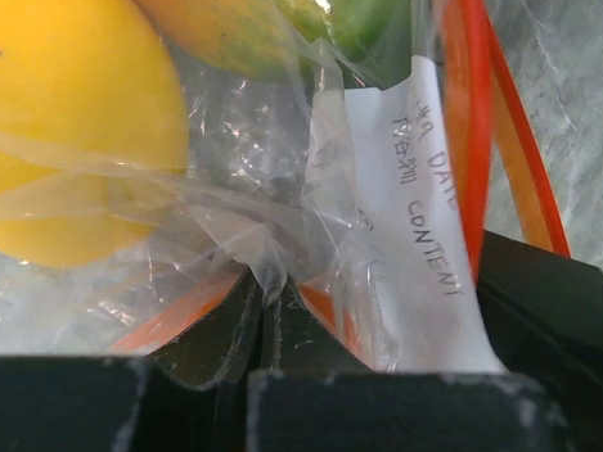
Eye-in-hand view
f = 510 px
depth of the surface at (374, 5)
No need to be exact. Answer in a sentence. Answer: Measured from the camera, the surface at (374, 5) is 5 inches away.
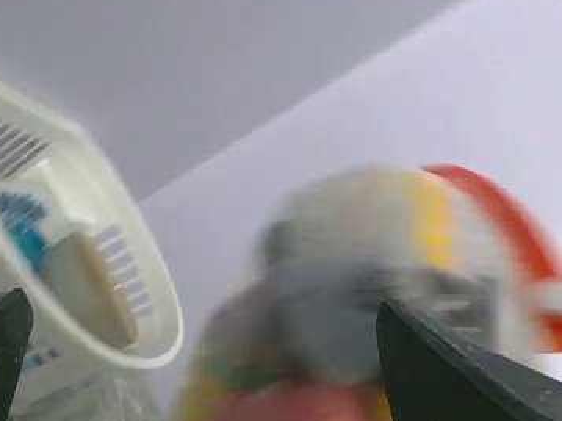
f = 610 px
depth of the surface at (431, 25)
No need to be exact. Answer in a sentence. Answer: Measured from the camera, the surface at (431, 25) is 41 inches away.
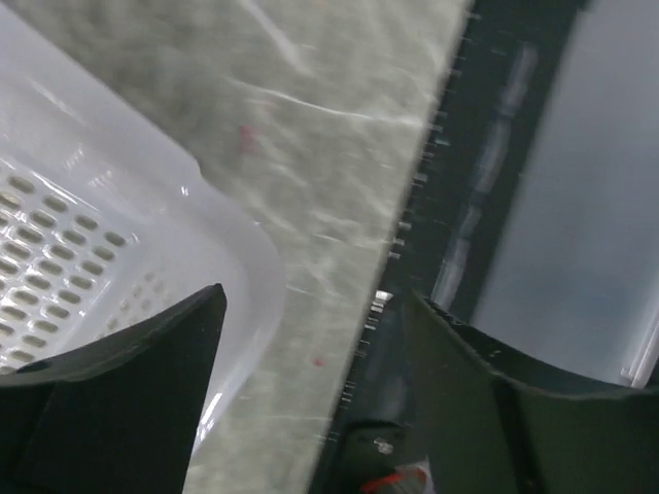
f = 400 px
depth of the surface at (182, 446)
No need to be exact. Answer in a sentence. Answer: Measured from the camera, the surface at (182, 446) is 4 inches away.
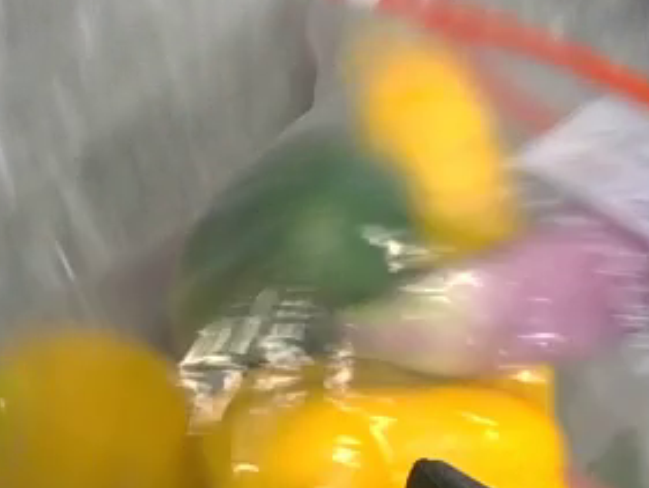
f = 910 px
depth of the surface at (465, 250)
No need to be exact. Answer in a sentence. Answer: Measured from the camera, the surface at (465, 250) is 9 inches away.
